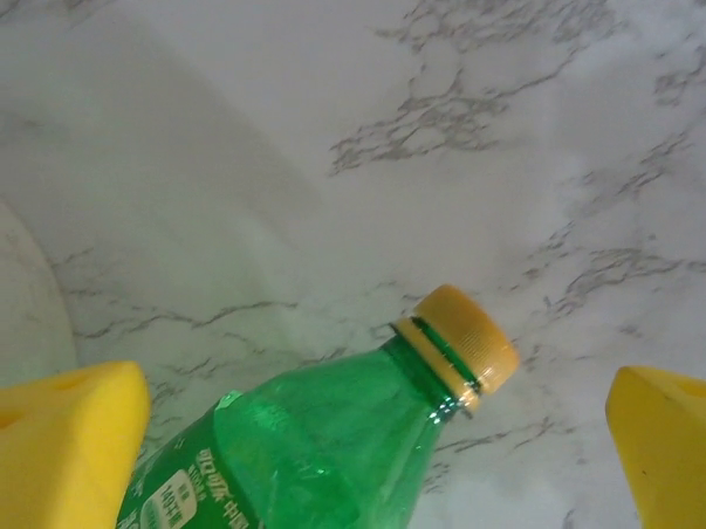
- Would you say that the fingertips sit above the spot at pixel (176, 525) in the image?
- Yes.
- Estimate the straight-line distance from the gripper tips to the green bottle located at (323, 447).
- Approximately 0.018m.
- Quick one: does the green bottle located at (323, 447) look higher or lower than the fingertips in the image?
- Lower.
